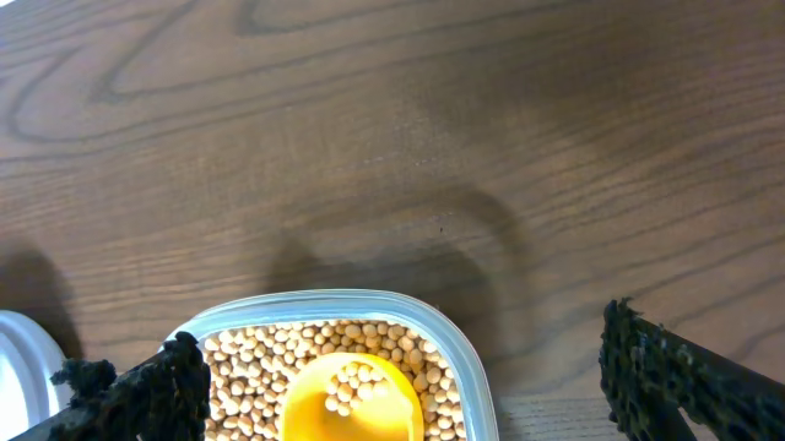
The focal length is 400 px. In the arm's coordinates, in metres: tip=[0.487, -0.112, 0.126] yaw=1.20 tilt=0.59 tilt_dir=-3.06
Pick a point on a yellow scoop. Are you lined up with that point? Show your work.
Yellow scoop: pixel (385, 420)
Where the gripper would land: (434, 321)
Error right in the picture ≈ -0.028 m
Error up in the picture ≈ -0.052 m
Picture right, in the arm's axes = (cos(yaw), sin(yaw)) = (cos(1.20), sin(1.20)) = (0.362, 0.932)
Picture up, in the arm's axes = (-sin(yaw), cos(yaw)) = (-0.932, 0.362)
Move = error right × picture right + error up × picture up = -0.028 × (0.362, 0.932) + (-0.052) × (-0.932, 0.362) = (0.038, -0.045) m
Target = tip + move = (0.487, -0.112) + (0.038, -0.045) = (0.525, -0.157) m
Distance to move = √(0.038² + (-0.045)²) = 0.059 m
Lined up (within 0.02 m)? 0.059 ≥ 0.02, so no
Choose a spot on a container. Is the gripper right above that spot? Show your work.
Container: pixel (320, 304)
Where the gripper would land: (434, 321)
Error right in the picture ≈ -0.051 m
Error up in the picture ≈ 0.005 m
Picture right, in the arm's axes = (cos(yaw), sin(yaw)) = (cos(1.20), sin(1.20)) = (0.362, 0.932)
Picture up, in the arm's axes = (-sin(yaw), cos(yaw)) = (-0.932, 0.362)
Move = error right × picture right + error up × picture up = -0.051 × (0.362, 0.932) + 0.005 × (-0.932, 0.362) = (-0.023, -0.046) m
Target = tip + move = (0.487, -0.112) + (-0.023, -0.046) = (0.464, -0.158) m
Distance to move = √((-0.023)² + (-0.046)²) = 0.051 m
Lined up (within 0.02 m)? 0.051 ≥ 0.02, so no
